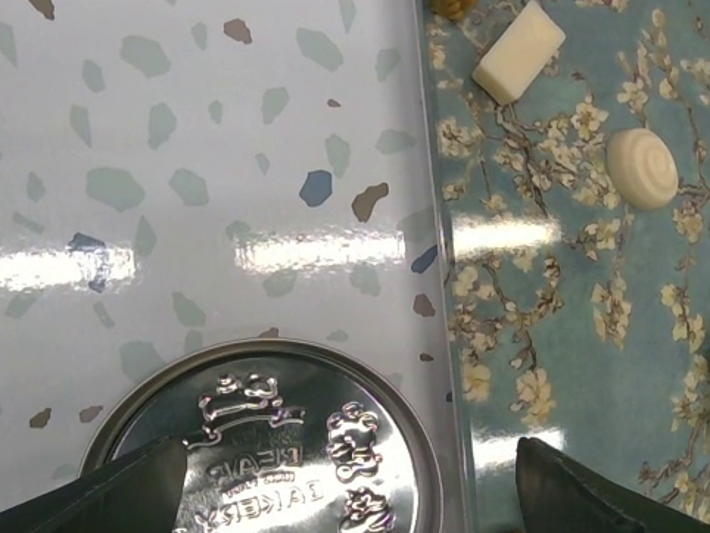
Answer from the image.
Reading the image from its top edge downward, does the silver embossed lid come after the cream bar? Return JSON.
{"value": "yes"}

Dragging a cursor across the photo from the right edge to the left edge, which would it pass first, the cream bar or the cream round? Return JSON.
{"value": "the cream round"}

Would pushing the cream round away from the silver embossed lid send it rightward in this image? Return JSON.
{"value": "yes"}

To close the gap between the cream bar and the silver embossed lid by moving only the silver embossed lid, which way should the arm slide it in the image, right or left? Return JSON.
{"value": "right"}

